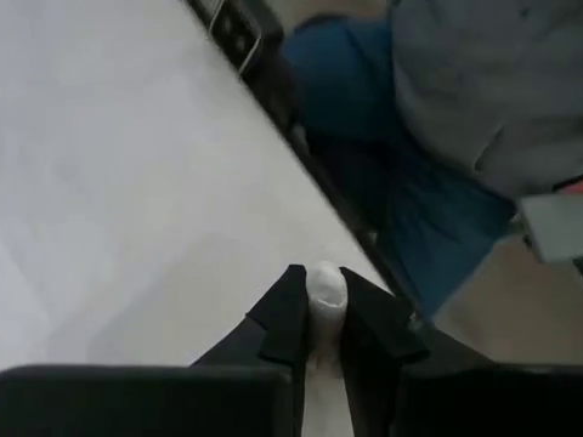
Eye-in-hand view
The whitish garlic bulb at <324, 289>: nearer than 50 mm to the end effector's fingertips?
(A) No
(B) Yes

(B) Yes

